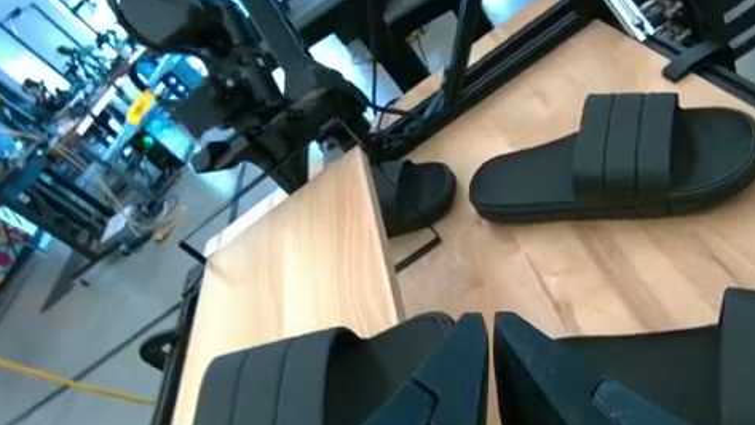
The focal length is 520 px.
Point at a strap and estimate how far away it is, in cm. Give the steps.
Location: (624, 139)
Edge pixels: (575, 146), (669, 146)
Span in pixels = 669 - 575 = 94 px
Actual span ≈ 7.2 cm
Depth = focal length · actual span / span in pixels = 520 · 7.2 / 94 = 39.8 cm
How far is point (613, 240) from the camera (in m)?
0.431
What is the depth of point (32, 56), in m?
4.450
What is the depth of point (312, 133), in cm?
50.1
